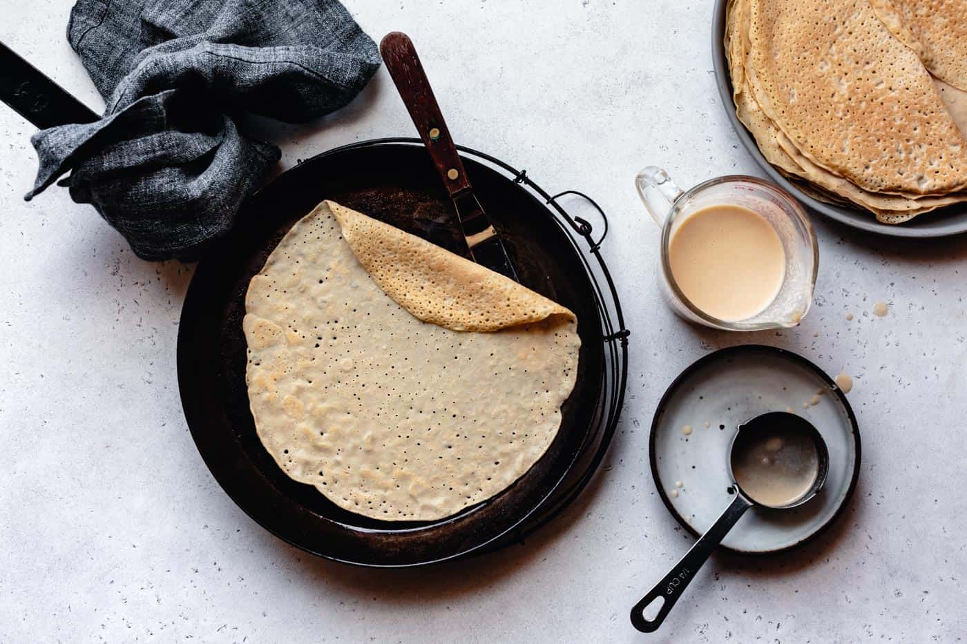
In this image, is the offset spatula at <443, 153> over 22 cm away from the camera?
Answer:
Yes.
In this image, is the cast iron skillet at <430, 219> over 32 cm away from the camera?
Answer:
Yes.
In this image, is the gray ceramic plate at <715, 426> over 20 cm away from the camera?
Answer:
Yes.
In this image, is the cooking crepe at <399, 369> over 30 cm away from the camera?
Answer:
Yes.
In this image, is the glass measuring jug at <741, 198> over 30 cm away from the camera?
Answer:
Yes.
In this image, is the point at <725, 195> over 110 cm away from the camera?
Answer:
No.
